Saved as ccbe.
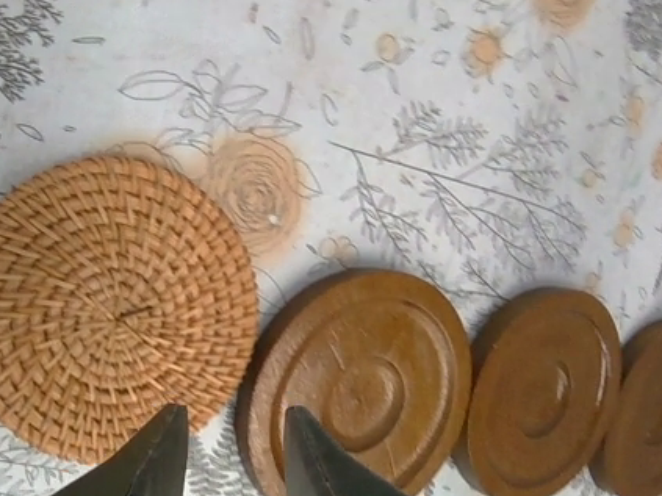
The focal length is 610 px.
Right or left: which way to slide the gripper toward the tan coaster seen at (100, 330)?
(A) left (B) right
A
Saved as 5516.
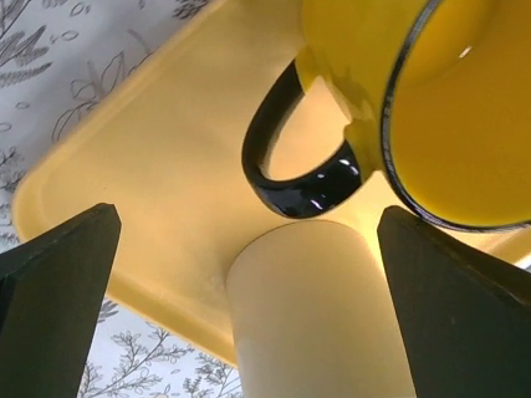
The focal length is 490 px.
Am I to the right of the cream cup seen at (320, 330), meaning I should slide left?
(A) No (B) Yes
A
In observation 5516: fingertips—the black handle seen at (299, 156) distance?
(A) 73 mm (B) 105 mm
A
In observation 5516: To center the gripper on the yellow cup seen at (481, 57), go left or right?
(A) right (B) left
A
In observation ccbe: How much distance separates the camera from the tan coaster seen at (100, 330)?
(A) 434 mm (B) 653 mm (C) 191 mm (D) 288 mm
C
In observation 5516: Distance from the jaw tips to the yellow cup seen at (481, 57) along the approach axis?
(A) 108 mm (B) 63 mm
B
